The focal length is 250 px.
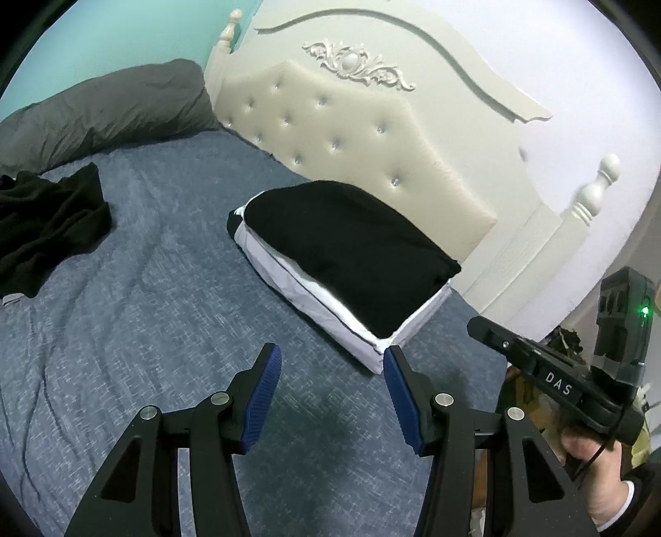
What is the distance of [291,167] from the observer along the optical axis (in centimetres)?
72.1

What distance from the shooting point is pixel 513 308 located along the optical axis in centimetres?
51.9

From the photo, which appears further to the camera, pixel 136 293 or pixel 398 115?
pixel 398 115

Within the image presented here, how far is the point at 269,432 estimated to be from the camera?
24.5 centimetres

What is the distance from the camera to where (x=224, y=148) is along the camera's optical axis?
27.04 inches

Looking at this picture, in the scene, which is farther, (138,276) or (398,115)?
(398,115)

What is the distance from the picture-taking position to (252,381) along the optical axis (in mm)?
82

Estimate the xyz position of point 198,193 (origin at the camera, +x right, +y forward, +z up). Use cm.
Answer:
(-31.1, 50.8, 19.8)

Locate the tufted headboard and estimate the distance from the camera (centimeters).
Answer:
[331,136], 61.3 centimeters

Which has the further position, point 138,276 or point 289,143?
point 289,143

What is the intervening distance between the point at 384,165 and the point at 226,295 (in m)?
0.473

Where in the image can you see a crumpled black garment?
(46, 226)

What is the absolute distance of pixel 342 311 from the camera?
0.316 m

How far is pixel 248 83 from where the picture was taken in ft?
2.192

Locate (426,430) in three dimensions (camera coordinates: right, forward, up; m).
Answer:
(0.028, 0.061, -0.045)

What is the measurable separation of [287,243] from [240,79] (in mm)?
815

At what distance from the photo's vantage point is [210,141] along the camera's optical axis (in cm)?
69.2

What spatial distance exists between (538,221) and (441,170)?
0.853 feet

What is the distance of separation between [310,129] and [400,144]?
27.2cm
